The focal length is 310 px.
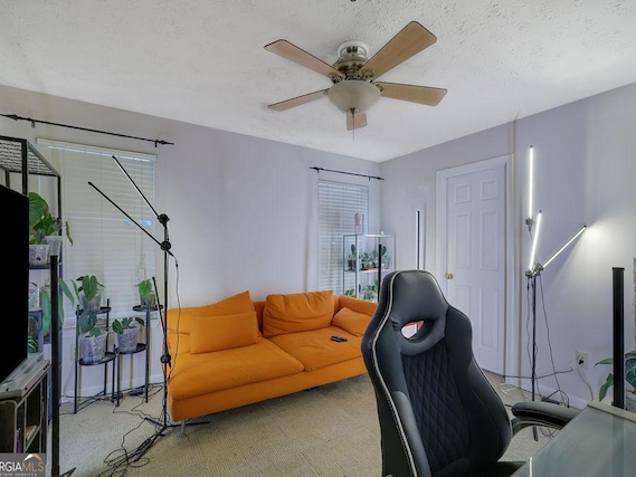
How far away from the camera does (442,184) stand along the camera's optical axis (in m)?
3.66

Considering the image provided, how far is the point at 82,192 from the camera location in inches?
109

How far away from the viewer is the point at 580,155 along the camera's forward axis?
98.3 inches

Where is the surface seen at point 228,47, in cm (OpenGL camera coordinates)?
(-54, 117, -194)

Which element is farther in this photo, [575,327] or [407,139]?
[407,139]

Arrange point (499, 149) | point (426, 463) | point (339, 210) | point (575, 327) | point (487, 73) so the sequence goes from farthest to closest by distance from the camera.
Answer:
1. point (339, 210)
2. point (499, 149)
3. point (575, 327)
4. point (487, 73)
5. point (426, 463)

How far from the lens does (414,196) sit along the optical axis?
4.02 meters

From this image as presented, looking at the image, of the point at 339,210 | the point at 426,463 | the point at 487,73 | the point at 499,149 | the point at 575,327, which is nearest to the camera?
the point at 426,463

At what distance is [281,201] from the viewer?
3712mm

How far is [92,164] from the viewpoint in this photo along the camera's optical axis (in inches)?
111

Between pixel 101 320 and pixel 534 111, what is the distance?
4290mm

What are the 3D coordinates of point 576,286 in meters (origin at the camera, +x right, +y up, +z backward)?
(2.16, -0.40, -2.51)

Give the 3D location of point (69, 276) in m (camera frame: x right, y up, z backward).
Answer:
(-2.07, -0.32, -2.72)

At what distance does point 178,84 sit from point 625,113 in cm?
338

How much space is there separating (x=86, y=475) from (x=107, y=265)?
1.59 metres

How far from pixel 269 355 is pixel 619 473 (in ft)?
7.11

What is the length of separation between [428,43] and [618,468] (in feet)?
5.67

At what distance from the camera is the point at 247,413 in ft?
8.21

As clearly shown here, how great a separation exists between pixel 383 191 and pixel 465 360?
3.44 meters

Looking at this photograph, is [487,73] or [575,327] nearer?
[487,73]

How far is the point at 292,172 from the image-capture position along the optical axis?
3794 mm

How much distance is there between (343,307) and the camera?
369 cm
